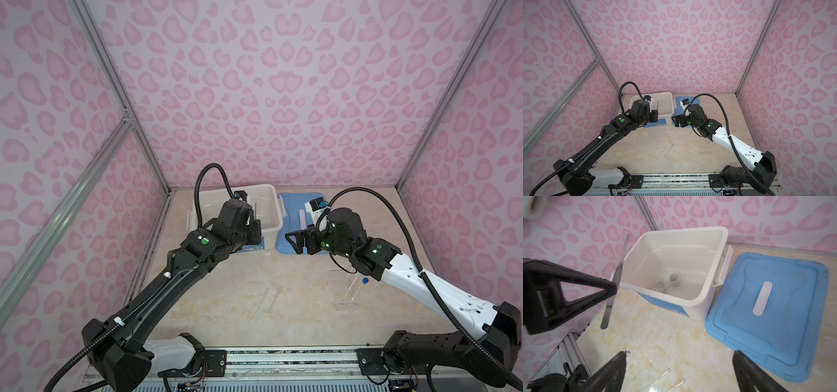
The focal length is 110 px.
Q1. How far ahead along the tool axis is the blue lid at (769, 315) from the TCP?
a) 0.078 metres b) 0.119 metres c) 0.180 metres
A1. c

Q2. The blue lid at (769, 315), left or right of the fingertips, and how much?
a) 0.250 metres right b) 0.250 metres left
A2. a

